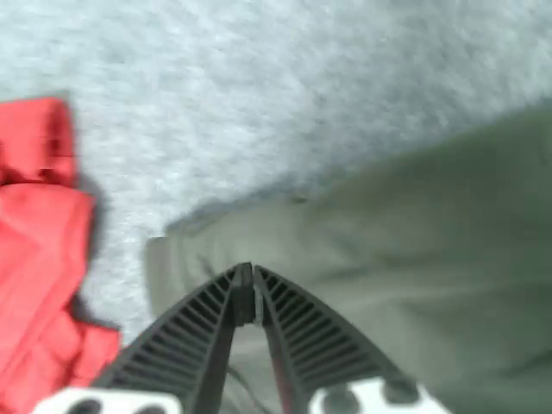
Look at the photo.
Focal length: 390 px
How far does the surface at (392, 282) lie from the point of view of this shot? Answer in inches. Tell me briefly.
Answer: Its depth is about 7 inches.
Is the red shirt at (34, 224) nearer than 10 inches to the camera or not?
Answer: yes
how far is it the red shirt at (34, 224) to the surface at (45, 24)
Answer in inches. Tell me briefly.
Answer: 4 inches
Let me know the depth of the surface at (22, 224). Answer in inches. Tell me briefly.
Answer: About 8 inches from the camera.
Estimate how far from the lens the surface at (437, 266) is. Answer in inches. Tell me briefly.
Answer: It's about 7 inches away.
If I'm looking through this camera, how far away is the surface at (45, 24)? Answer in inches. Tell me briefly.
Answer: Maybe 8 inches.
